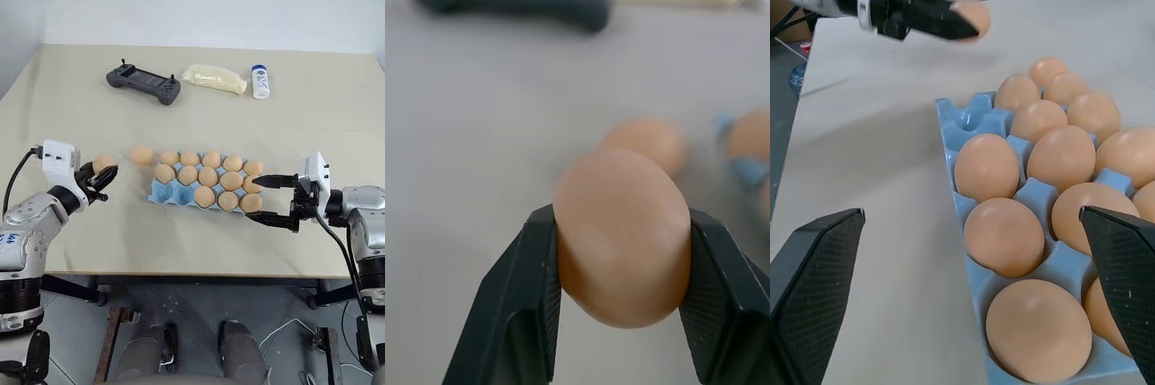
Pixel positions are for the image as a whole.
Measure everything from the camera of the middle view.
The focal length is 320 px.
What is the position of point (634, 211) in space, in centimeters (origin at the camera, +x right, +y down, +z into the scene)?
(1.3, 0.5, 7.5)

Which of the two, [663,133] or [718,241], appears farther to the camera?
[663,133]

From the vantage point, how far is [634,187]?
79 millimetres

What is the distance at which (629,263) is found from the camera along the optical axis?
0.232ft

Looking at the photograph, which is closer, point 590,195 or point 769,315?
point 769,315

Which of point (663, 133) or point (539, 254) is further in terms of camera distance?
point (663, 133)

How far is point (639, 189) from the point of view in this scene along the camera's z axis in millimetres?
79

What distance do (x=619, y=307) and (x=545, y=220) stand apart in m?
0.027

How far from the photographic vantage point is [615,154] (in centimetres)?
9.1

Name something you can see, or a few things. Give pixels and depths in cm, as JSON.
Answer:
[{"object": "tan egg", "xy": [621, 236], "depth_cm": 7.2}]

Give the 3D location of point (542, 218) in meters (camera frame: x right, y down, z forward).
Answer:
(-0.009, 0.007, 0.080)

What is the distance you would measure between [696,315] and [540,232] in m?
0.041

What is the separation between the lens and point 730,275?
0.062m

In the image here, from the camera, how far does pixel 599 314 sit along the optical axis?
7.6 cm

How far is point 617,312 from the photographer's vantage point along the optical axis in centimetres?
7.3

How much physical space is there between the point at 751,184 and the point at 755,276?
4.76 inches

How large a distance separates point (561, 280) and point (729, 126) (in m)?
0.148

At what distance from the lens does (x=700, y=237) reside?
72 mm
